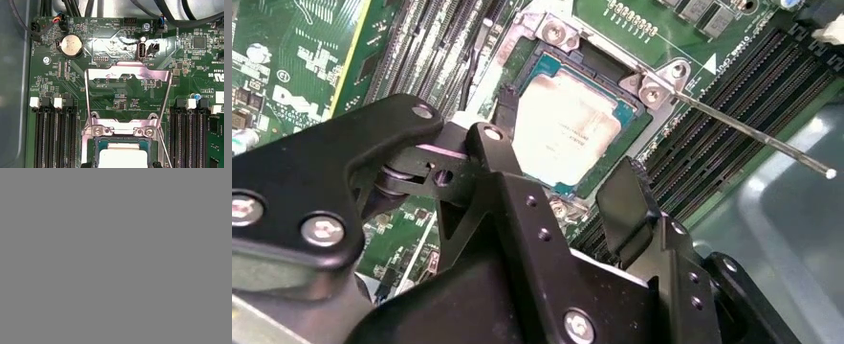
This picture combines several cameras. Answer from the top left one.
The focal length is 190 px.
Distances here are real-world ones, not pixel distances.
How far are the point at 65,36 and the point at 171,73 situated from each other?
0.106m

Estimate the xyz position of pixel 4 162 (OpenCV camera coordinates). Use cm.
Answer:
(-8.3, 6.1, 13.9)

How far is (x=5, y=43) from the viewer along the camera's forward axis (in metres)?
0.140

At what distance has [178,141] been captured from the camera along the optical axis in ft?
0.552

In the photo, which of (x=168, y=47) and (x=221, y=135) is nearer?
(x=221, y=135)

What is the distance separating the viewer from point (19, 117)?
16.2cm

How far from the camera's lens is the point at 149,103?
17.5cm

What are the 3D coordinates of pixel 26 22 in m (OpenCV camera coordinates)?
(-0.079, -0.057, 0.174)

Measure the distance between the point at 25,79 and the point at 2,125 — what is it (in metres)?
0.048

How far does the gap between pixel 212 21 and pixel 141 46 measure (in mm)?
73

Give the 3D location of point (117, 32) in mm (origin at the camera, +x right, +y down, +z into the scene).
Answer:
(5, -50, 182)

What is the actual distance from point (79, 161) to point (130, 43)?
0.121m

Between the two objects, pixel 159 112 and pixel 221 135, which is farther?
pixel 159 112

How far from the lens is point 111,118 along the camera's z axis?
17.3cm

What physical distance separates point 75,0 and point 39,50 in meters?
0.065

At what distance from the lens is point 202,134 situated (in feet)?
0.547

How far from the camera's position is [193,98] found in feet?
0.572

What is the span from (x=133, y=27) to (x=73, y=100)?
9.1cm

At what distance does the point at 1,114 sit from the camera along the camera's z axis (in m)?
0.136

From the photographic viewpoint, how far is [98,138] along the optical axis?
0.167 meters
